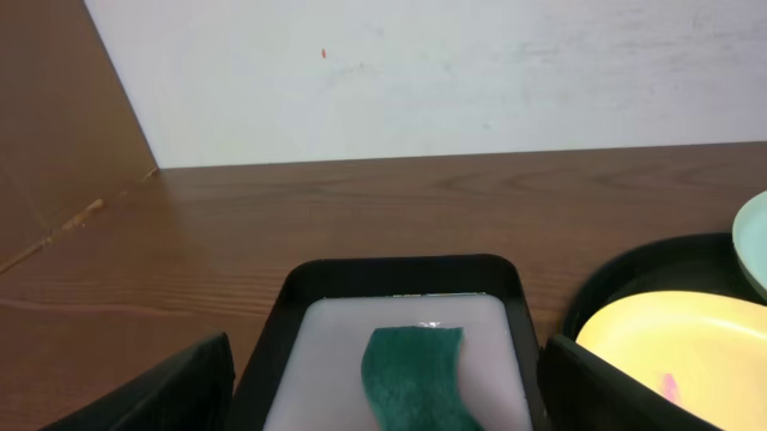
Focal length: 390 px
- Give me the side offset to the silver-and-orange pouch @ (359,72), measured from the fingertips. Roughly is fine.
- can't see any silver-and-orange pouch
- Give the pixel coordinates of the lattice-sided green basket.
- lattice-sided green basket not found
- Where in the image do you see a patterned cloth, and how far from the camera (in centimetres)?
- not found
- Do you see a yellow plate anywhere?
- yes
